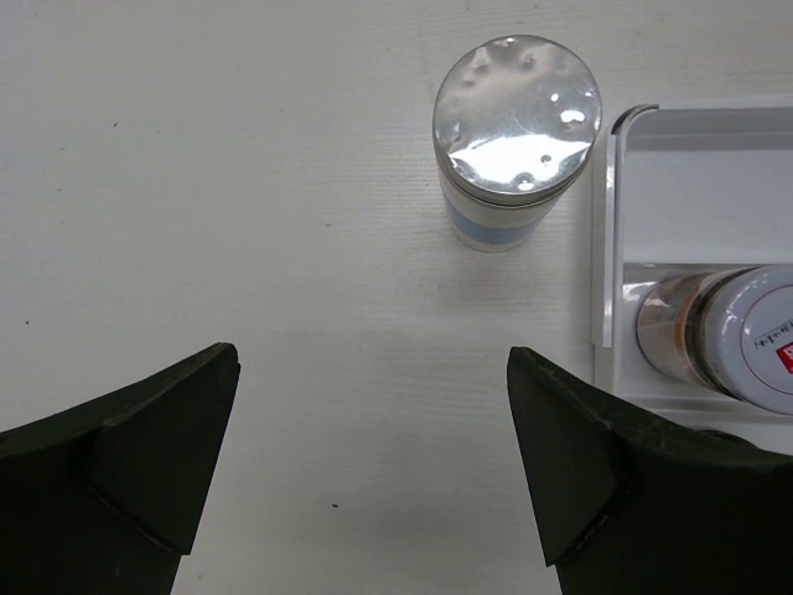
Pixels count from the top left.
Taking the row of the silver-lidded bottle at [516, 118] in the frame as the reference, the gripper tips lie below it.
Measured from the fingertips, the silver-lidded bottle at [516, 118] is 9.4 cm away.
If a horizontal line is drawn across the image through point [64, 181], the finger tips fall below it.
